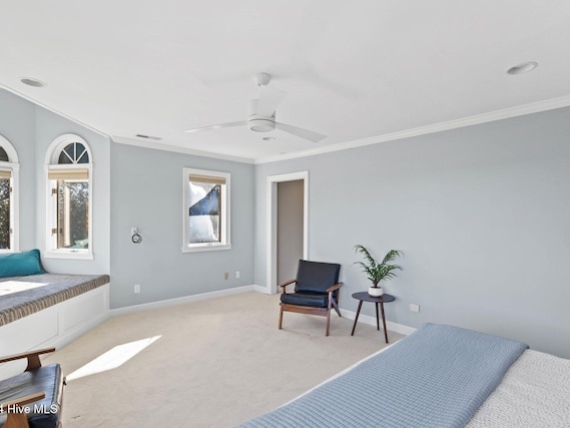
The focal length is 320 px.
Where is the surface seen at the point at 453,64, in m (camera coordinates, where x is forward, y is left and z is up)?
(2.20, -1.17, 1.04)

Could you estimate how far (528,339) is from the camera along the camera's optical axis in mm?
2972

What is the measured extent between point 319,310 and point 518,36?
123 inches

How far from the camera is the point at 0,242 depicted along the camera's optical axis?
172 inches

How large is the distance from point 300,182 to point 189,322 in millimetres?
3094

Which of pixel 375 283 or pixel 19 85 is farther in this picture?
pixel 375 283

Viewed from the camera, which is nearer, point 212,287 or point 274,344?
point 274,344

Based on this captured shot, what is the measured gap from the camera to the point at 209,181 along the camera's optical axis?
17.6 ft

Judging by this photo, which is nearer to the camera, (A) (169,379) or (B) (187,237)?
(A) (169,379)

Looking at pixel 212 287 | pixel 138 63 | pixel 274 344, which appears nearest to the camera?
pixel 138 63

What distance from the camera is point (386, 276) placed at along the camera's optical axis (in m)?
4.00

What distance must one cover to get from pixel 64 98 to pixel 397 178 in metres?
3.65

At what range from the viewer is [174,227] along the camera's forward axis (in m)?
4.90

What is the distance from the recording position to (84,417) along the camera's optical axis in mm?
2210

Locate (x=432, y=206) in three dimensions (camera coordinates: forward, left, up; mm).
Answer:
(3649, -1700, 80)

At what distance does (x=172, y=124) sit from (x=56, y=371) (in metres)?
2.64

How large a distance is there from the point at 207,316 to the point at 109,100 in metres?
2.91

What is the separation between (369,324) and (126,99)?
3802 mm

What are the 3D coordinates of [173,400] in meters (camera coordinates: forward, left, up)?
(2.42, 0.84, -1.42)

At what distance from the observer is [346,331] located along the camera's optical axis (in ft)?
12.9

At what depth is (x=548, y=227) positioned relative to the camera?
2.88 metres

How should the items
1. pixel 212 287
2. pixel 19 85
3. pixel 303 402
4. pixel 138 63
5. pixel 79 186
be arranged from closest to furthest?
1. pixel 303 402
2. pixel 138 63
3. pixel 19 85
4. pixel 79 186
5. pixel 212 287

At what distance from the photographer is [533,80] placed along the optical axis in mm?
2436
